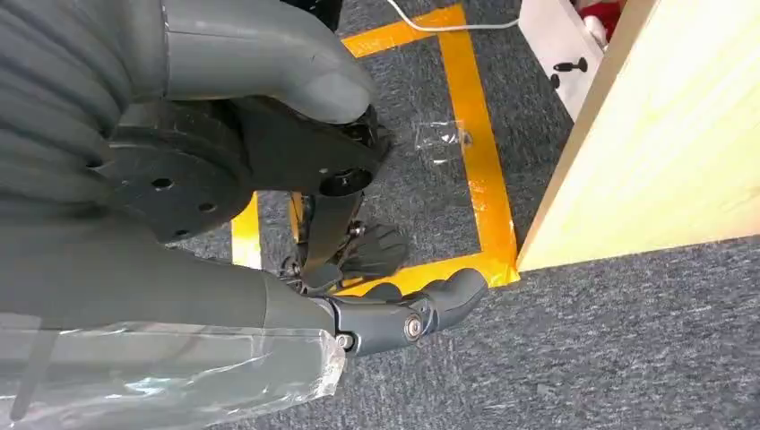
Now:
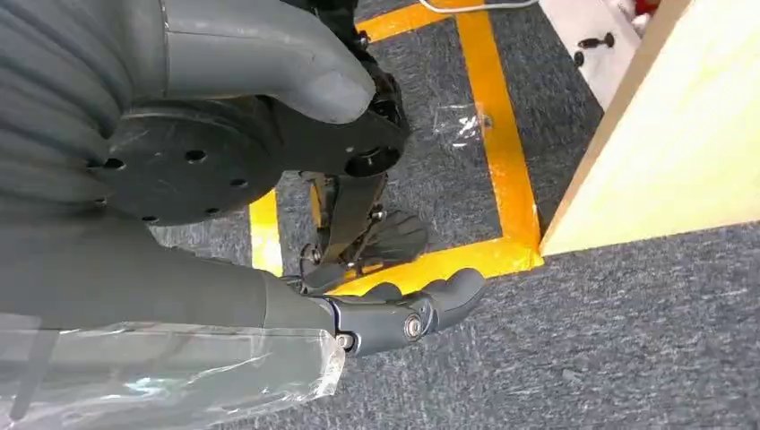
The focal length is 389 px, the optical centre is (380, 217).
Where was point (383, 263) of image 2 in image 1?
[363, 277]
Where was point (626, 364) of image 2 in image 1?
[598, 378]
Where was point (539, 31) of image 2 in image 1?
[517, 53]
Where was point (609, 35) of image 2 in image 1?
[583, 60]
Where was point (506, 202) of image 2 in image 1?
[485, 217]
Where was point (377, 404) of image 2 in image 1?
[355, 418]
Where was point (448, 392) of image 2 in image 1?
[426, 406]
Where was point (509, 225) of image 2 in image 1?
[487, 240]
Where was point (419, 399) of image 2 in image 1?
[397, 413]
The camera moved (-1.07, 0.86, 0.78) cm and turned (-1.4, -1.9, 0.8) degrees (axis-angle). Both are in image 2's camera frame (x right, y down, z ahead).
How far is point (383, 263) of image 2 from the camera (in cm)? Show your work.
Same point in image 1: (363, 277)
Lens distortion: small
Without the rotation = (363, 277) rotated by (1.4, 1.9, -0.8) degrees = (377, 267)
Shift in x = 377 - 383 = -6 px, too small to triangulate
Depth by eye ~ 67.5 cm
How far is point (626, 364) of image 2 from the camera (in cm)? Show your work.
Same point in image 1: (598, 378)
Lens distortion: small
Without the rotation = (598, 378) rotated by (1.4, 1.9, -0.8) degrees = (615, 367)
Shift in x = 615 - 626 = -11 px
Pixels from centre = 615 - 380 = 235 px
Depth = (focal length * move right - pixels from centre * move ahead) / shift = (389 * (-1.07) - 235 * 0.78) / (-11) = (-416.23 - 183.3) / (-11) = -599.53 / (-11) = 54.5 cm
